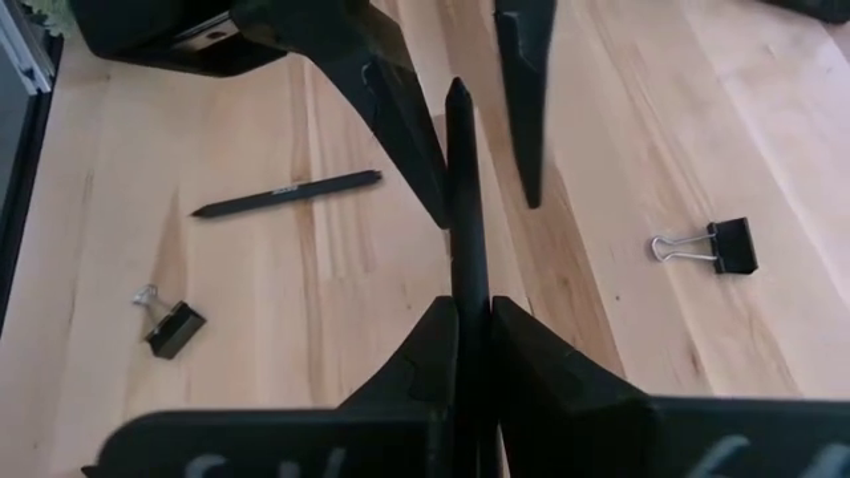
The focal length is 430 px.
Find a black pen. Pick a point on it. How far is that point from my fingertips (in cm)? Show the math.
Where the fingertips would meet: at (473, 312), depth ≈ 10.9 cm
Black pen: at (302, 191), depth ≈ 30.6 cm
Ahead = object depth - fingertip depth = 30.6 - 10.9 = 19.7 cm
Right of the fingertips ≈ -10.3 cm
Down from the fingertips ≈ -5.2 cm
Distance = sqrt(ahead^2 + right^2 + down^2) = sqrt(19.7^2 + (-10.3)^2 + (-5.2)^2) = 22.8 cm
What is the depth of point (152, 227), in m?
0.31
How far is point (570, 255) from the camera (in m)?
0.27
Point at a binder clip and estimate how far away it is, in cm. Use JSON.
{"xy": [733, 252], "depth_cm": 25.5}
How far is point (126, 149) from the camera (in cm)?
34.3
